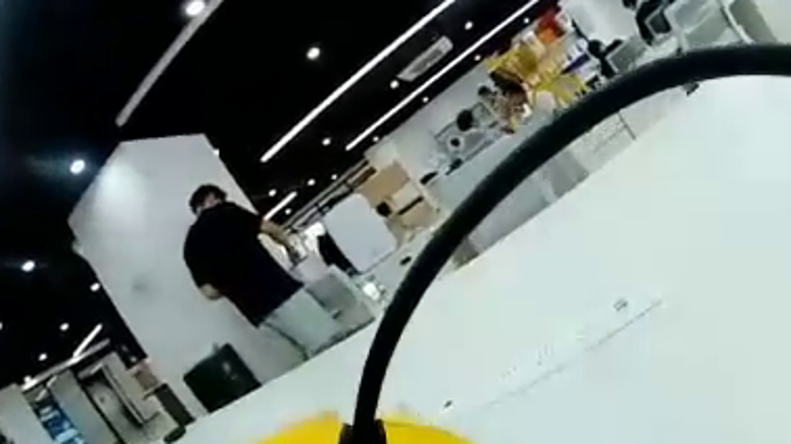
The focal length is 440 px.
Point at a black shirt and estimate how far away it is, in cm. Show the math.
Location: (230, 259)
Edges: (205, 212), (267, 316)
Size in the image = √((267 − 205)² + (316 − 212)²) = 121 px
Real size ≈ 67.2 cm
Depth = focal length × real size / size in the image = 440 × 67.2 / 121 = 244.4 cm
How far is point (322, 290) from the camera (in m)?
2.582
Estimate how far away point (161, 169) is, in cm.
306.1
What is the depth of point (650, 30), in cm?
346.4
